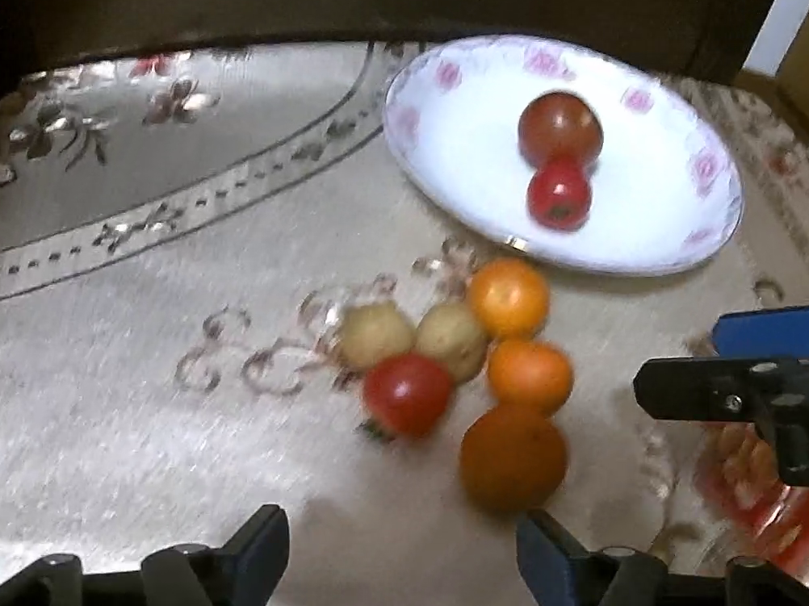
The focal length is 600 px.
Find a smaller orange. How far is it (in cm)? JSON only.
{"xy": [530, 375], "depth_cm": 20.3}
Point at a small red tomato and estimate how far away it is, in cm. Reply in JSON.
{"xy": [559, 196], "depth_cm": 24.7}
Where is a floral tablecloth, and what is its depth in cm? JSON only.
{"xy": [74, 402], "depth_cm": 20.2}
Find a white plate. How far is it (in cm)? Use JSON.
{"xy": [708, 176], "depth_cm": 27.4}
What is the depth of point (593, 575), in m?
0.099
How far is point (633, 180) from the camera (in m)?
0.290
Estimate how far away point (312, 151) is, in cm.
28.6
